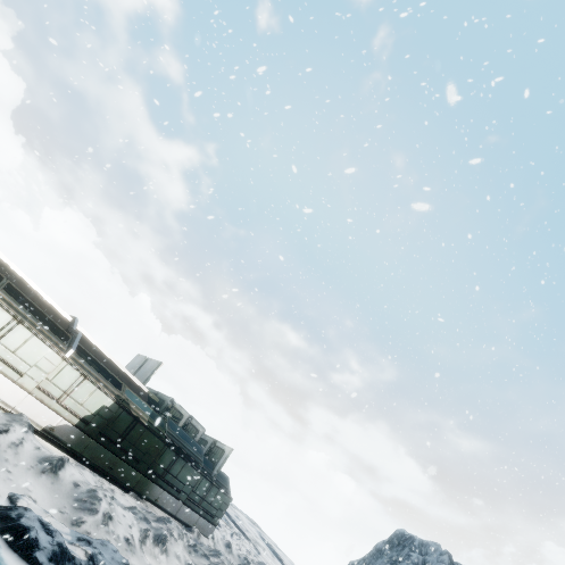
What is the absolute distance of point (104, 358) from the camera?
18.8 meters

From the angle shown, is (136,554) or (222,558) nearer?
(136,554)

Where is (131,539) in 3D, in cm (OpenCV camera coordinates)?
(-499, 851, 1136)

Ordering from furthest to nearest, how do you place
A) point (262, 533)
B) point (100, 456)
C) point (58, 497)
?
point (262, 533), point (100, 456), point (58, 497)

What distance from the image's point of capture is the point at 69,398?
15.2 metres

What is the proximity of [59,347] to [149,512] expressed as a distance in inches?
339

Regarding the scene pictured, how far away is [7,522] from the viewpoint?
7.01m

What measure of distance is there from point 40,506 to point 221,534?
24313 mm

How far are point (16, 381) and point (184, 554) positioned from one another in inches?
399

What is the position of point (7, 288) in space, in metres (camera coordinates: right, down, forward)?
(-13.77, 0.38, 17.91)

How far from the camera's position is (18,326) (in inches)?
545

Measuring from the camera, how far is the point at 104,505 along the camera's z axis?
11343 mm

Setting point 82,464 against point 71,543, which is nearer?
point 71,543

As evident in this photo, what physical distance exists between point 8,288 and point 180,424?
11844 millimetres

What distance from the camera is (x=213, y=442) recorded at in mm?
23842

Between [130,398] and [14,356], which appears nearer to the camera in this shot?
[14,356]

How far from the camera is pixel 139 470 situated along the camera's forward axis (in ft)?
58.0

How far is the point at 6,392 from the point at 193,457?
9985mm

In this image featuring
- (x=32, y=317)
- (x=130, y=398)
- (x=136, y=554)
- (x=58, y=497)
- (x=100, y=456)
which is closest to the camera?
(x=58, y=497)

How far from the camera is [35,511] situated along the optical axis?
29.1 feet

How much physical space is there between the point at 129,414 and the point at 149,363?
8.54 metres

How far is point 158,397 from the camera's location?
22.1 metres

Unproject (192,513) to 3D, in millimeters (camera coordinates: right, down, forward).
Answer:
(-5242, 13479, 20178)
